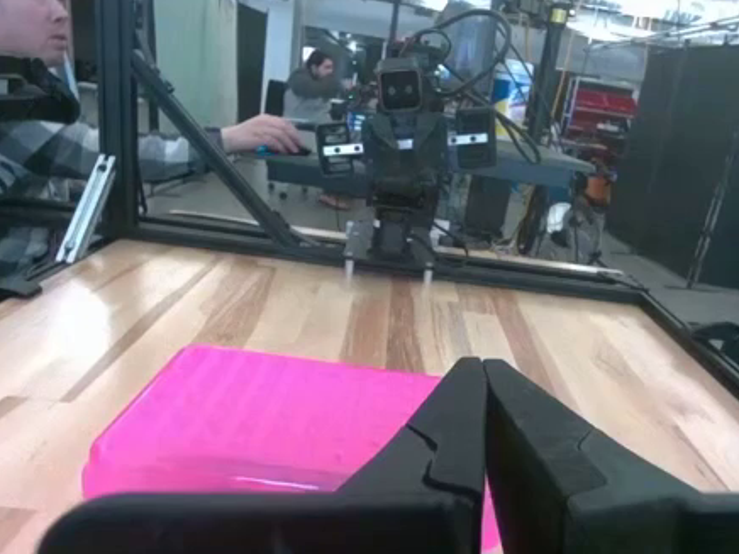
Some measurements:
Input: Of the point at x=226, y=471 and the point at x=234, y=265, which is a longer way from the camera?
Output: point at x=234, y=265
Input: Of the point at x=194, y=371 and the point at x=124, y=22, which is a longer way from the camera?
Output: point at x=124, y=22
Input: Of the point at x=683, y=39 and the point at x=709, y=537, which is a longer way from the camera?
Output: point at x=683, y=39
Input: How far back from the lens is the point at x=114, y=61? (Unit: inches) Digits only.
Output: 28
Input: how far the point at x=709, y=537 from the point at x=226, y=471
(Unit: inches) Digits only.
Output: 10
